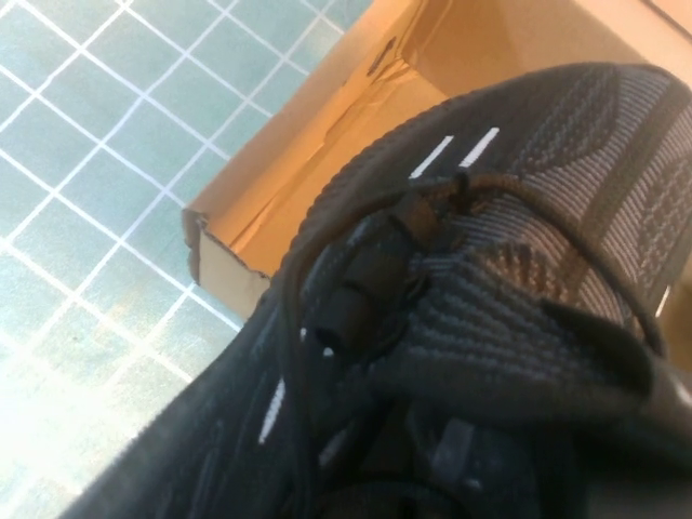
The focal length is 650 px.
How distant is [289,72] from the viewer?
454mm

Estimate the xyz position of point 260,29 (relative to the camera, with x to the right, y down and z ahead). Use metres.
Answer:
(-0.058, -0.169, 0.457)

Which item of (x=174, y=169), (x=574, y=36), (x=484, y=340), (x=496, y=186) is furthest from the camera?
(x=174, y=169)

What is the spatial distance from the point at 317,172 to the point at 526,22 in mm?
145

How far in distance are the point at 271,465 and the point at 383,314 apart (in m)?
0.042

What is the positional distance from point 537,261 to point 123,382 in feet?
0.927

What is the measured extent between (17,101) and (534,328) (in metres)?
0.384

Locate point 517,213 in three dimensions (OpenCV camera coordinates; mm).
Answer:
(49, -17, 184)

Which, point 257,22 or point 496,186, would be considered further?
point 257,22

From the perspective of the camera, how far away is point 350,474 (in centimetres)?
15.1

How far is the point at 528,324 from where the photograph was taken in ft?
0.460

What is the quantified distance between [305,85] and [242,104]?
15.4cm

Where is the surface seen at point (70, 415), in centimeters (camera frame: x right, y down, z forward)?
(-15.4, 8.0, 37.3)

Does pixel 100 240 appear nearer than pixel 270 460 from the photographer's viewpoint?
No

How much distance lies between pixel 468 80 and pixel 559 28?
6.6cm

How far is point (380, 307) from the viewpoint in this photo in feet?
0.507

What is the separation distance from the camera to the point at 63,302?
15.25 inches

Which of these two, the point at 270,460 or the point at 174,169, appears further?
the point at 174,169

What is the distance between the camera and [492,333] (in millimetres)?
140

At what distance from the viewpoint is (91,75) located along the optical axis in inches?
16.74

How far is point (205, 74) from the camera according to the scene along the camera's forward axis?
441mm

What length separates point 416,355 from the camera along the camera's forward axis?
144 mm

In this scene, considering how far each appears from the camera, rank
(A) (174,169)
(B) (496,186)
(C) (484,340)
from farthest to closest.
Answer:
(A) (174,169) → (B) (496,186) → (C) (484,340)
